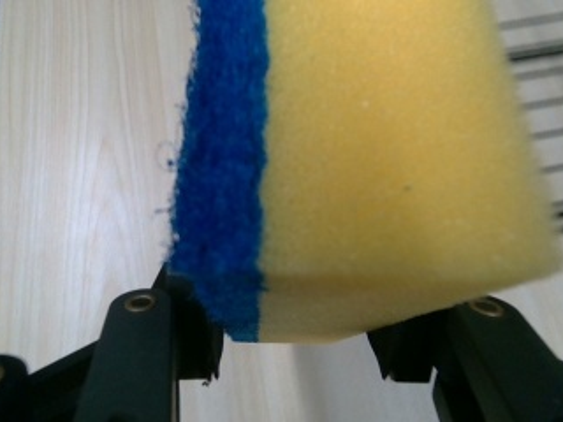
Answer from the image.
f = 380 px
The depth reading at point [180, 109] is 23.0 centimetres.
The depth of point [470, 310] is 7.0 centimetres.
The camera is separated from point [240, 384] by 18.1 centimetres.
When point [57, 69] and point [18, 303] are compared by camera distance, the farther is point [57, 69].
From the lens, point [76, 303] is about 18.6 centimetres away.
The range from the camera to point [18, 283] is 18.7 centimetres.
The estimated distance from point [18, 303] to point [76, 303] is 3.0 centimetres.
